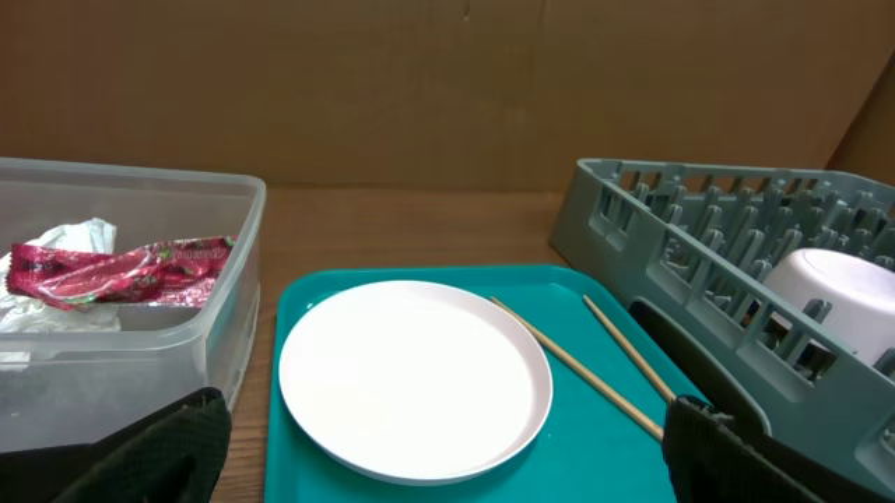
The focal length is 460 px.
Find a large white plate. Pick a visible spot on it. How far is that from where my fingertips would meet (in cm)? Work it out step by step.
Where the fingertips would meet: at (443, 414), depth ~ 9.5 cm
Large white plate: at (417, 382), depth ~ 32.2 cm
Forward = object depth - fingertip depth = 32.2 - 9.5 = 22.7 cm
Right of the fingertips ~ -2.1 cm
Down from the fingertips ~ 5.7 cm
Straight-line distance = sqrt(forward**2 + right**2 + down**2) = sqrt(22.7**2 + (-2.1)**2 + 5.7**2) = 23.5 cm
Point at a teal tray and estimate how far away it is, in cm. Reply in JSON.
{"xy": [592, 458], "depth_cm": 29.2}
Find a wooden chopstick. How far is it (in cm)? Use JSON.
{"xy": [595, 382], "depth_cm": 34.7}
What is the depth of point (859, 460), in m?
0.26
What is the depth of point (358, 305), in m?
0.37
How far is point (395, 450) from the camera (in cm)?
27.1
